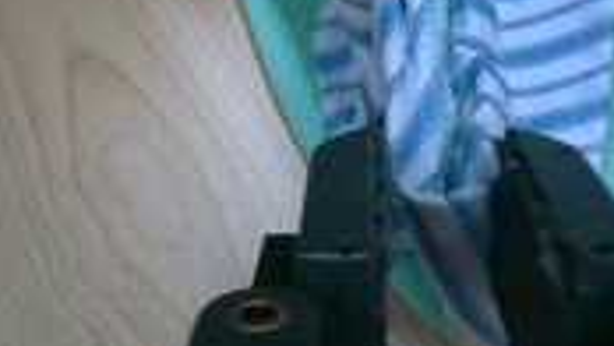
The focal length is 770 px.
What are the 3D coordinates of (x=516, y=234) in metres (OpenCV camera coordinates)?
(0.025, 0.007, 0.089)

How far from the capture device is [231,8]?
0.546ft

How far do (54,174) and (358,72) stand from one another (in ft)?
0.201

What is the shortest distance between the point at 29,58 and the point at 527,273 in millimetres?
114

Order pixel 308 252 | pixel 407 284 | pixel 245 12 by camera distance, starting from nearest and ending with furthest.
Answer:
pixel 308 252 → pixel 407 284 → pixel 245 12

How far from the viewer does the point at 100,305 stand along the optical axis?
0.144m

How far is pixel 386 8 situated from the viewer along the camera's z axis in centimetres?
11.7

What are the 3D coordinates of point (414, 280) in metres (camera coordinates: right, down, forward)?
(0.020, 0.019, 0.138)

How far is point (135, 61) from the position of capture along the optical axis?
16.0cm

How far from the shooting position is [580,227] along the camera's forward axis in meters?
0.078

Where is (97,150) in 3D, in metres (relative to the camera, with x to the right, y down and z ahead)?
(-0.040, -0.005, 0.153)

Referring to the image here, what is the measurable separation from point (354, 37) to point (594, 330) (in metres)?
0.092

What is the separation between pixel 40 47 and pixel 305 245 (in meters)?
0.103

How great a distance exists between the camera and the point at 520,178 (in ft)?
0.298

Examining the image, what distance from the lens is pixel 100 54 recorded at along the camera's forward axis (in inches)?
6.30

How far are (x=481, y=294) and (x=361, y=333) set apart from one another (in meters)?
0.043

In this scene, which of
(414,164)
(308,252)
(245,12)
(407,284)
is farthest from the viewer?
(245,12)

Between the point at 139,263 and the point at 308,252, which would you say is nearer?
the point at 308,252

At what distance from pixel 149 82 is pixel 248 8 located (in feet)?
0.086

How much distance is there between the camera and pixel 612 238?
7.6cm

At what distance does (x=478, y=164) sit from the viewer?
10.7 centimetres

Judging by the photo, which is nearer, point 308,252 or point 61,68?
point 308,252
